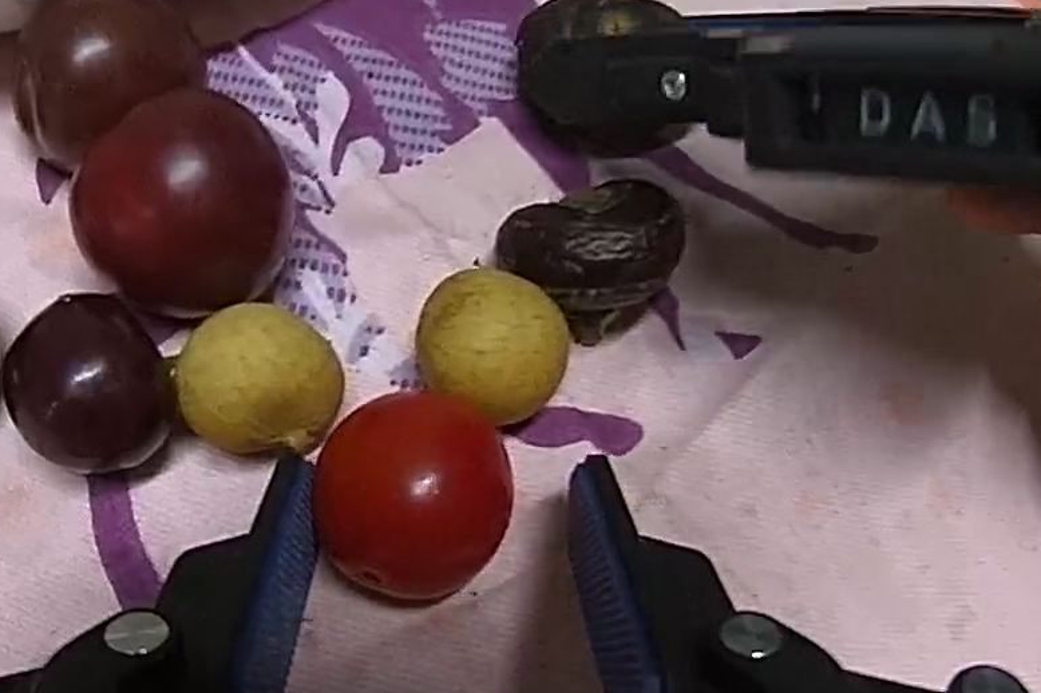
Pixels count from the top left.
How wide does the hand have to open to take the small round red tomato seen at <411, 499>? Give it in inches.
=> 1 inch.
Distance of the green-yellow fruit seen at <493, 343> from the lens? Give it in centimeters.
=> 13 centimeters.
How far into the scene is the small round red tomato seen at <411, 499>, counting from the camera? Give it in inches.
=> 4 inches.
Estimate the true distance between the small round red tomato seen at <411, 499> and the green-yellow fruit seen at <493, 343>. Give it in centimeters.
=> 3 centimeters.
